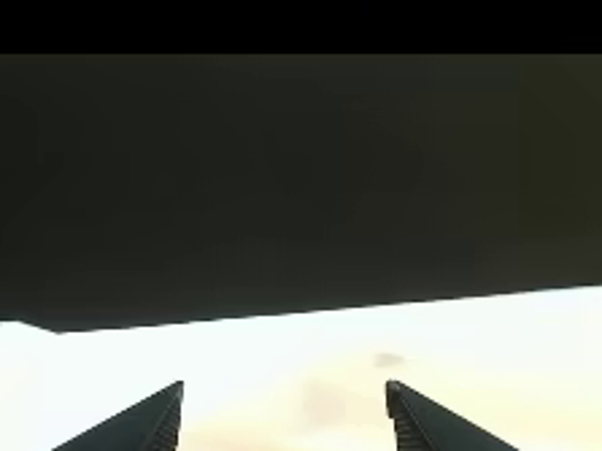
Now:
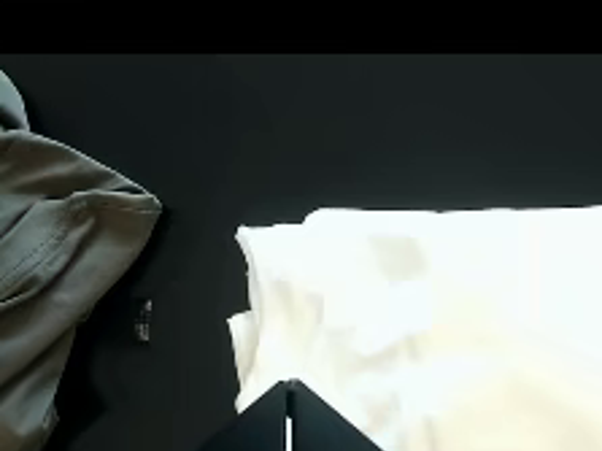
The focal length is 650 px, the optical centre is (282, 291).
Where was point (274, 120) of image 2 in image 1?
out of view
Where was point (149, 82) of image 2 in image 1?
out of view
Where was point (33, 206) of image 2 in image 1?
out of view
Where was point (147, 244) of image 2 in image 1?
out of view
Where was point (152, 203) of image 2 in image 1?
out of view
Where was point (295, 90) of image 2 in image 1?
out of view
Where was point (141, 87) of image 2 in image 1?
out of view
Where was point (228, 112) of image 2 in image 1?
out of view
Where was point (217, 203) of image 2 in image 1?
out of view
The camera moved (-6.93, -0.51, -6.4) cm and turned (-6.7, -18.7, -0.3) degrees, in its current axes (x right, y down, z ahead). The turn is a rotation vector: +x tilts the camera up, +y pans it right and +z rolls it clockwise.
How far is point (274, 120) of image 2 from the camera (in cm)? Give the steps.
Same point in image 1: out of view, so can't triangulate
Estimated depth ≈ 43.5 cm
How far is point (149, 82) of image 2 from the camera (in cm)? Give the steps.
Same point in image 1: out of view, so can't triangulate
Estimated depth ≈ 45.4 cm
